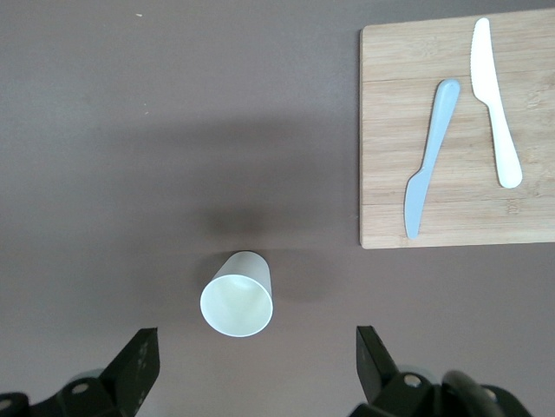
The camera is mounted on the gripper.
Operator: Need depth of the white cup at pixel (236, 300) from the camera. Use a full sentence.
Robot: From the lens, the white cup at pixel (236, 300) is about 40.4 cm away.
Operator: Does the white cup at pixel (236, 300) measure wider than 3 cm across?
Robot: yes
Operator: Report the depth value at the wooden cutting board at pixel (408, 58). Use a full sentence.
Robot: The wooden cutting board at pixel (408, 58) lies at roughly 33.7 cm from the camera.
